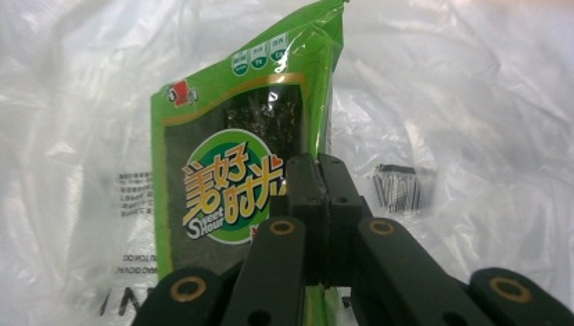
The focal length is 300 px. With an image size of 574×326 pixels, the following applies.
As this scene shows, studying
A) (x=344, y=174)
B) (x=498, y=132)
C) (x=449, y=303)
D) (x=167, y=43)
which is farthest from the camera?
(x=167, y=43)

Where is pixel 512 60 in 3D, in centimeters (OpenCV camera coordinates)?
(11.4, -5.2, 15.1)

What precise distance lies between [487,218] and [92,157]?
235 mm

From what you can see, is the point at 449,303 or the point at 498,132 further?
the point at 498,132

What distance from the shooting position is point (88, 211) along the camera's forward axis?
0.18 meters

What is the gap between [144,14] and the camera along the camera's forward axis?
23.2cm

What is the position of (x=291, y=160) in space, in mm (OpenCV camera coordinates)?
(2, -1, 111)

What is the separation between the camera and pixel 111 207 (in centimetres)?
18.4

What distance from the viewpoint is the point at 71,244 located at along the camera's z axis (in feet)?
0.59

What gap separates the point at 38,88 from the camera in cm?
22.1

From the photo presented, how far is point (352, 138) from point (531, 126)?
0.09 meters

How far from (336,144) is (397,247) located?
0.12m

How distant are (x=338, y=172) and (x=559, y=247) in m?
0.12

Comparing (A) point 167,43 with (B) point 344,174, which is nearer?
(B) point 344,174

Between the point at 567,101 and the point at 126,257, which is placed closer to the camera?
the point at 567,101

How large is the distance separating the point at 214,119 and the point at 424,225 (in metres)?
0.12

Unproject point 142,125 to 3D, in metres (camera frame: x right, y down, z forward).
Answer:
(-0.096, -0.025, 0.199)

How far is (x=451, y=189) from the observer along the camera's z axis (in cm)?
16.2

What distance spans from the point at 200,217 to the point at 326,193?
8.6cm

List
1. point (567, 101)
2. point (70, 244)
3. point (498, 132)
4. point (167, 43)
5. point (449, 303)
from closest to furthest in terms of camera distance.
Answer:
1. point (449, 303)
2. point (567, 101)
3. point (498, 132)
4. point (70, 244)
5. point (167, 43)

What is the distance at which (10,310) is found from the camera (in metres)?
0.18

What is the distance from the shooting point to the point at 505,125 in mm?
155

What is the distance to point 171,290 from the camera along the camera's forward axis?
0.06 metres
